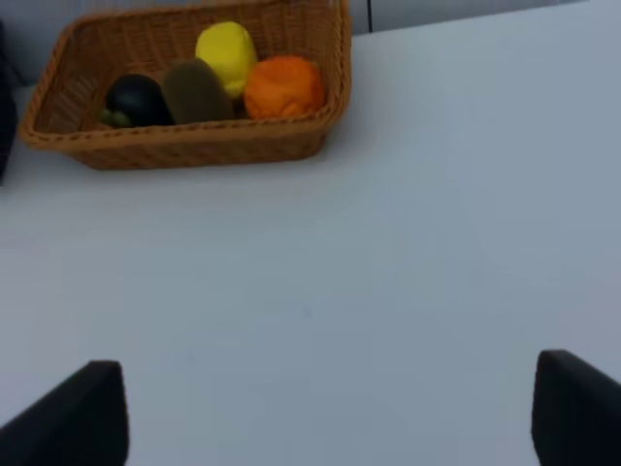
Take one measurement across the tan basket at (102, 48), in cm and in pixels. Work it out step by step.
Real size ≈ 28.8 cm
Edges: (34, 94), (350, 76)
Size in pixels = √((350 - 34)² + (94 - 76)²) = 317 px
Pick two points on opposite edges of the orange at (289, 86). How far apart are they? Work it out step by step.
Real size ≈ 6.8 cm
Edges: (246, 89), (323, 84)
Size in pixels = √((323 - 246)² + (89 - 84)²) = 77 px
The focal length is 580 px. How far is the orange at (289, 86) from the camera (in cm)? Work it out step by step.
Depth = focal length · real size / size in pixels = 580 · 6.8 / 77 = 51.2 cm
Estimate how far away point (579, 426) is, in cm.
10.2
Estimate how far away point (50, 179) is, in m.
0.562
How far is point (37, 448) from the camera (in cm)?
8.7
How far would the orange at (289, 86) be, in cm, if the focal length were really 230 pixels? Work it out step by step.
Depth = focal length · real size / size in pixels = 230 · 6.8 / 77 = 20.3 cm
